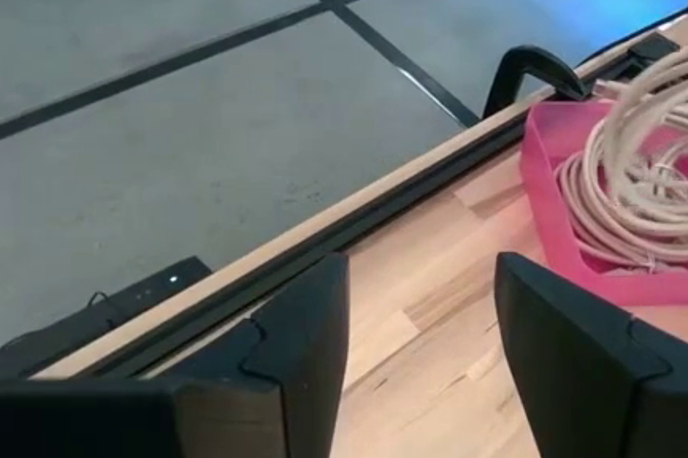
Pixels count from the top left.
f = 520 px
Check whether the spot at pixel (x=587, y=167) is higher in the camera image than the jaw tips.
yes

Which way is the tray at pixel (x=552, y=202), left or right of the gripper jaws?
right

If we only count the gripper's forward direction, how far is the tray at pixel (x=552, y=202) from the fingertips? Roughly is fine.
31 centimeters

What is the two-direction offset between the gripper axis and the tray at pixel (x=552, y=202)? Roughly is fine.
right 13 centimeters, down 10 centimeters

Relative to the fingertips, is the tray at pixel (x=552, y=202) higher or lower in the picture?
higher

